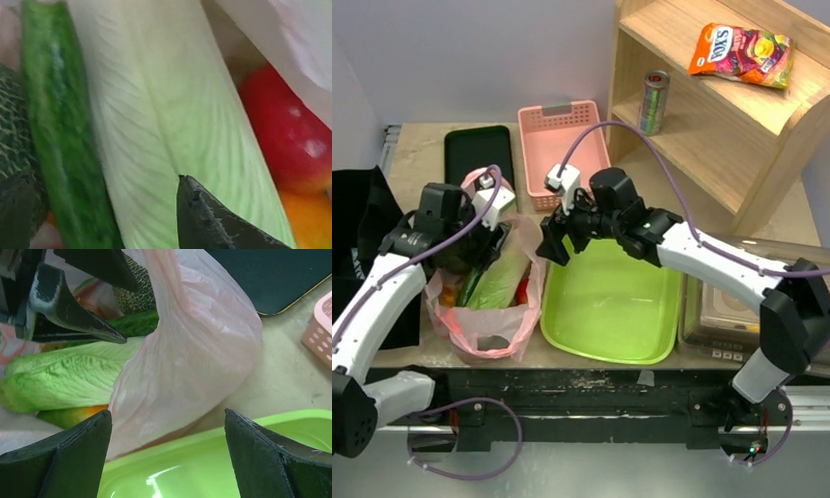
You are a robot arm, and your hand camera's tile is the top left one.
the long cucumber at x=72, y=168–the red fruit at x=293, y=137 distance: 10.9 cm
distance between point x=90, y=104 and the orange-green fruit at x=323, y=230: 14.6 cm
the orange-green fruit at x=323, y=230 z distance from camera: 25.0 cm
